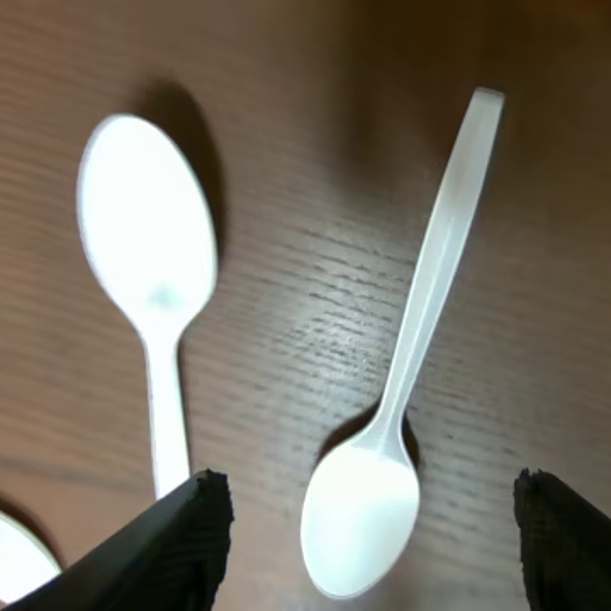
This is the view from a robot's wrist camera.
claw alignment to the white plastic utensil handle near (467, 168)	right: 27 mm; up: 40 mm
distance from fingertips to the white spoon near (360, 503)	102 mm
